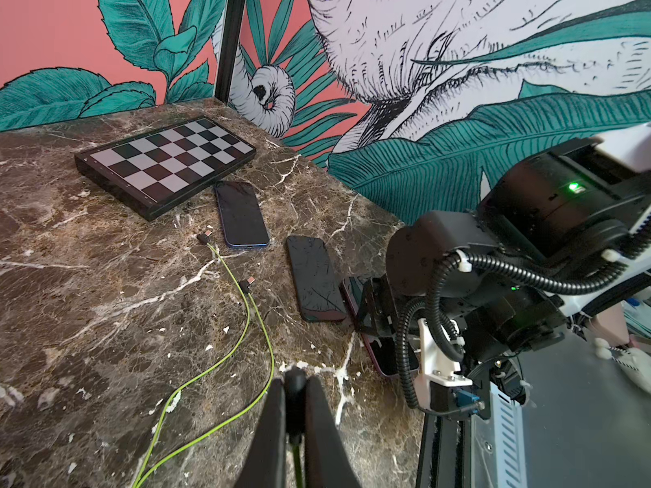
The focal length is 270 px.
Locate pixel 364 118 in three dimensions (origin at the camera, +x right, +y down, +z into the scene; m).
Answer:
(0.089, -0.285, 0.667)

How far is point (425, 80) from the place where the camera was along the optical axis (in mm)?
585

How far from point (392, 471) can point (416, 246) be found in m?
0.232

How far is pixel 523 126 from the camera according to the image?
561 millimetres

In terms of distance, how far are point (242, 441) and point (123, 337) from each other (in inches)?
6.12

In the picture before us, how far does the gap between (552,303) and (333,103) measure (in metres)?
0.566

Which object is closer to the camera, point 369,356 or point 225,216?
point 369,356

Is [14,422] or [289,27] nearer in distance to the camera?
[14,422]

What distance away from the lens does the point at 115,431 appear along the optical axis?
0.221m

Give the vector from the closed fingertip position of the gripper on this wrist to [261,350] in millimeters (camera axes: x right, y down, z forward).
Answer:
(-67, 71, 228)

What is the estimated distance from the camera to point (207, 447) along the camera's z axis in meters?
0.243

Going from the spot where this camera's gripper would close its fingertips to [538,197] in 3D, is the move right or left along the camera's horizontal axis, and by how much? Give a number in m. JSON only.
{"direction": "right", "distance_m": 0.171}

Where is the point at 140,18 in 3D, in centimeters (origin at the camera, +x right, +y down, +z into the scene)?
(-36.4, -41.5, 48.8)

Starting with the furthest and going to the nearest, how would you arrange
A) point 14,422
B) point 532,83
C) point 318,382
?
point 532,83 → point 14,422 → point 318,382

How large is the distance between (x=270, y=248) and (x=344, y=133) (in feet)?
1.310

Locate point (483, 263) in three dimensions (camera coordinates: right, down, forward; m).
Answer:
(0.113, 0.013, 0.213)

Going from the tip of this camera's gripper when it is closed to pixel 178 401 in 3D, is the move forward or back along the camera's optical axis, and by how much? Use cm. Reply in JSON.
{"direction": "forward", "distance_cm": 15.9}

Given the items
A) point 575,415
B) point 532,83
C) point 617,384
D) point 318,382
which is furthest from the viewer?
point 617,384

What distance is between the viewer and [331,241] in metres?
0.514

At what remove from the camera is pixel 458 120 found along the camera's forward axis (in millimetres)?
596

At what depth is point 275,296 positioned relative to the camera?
1.253 ft

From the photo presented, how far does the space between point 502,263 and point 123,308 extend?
14.28 inches

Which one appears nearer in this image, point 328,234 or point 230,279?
point 230,279

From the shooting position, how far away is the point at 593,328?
671 millimetres

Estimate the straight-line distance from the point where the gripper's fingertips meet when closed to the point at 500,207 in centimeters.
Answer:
23.9

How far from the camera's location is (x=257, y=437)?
2.70 inches

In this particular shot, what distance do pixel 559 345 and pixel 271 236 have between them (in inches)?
23.34
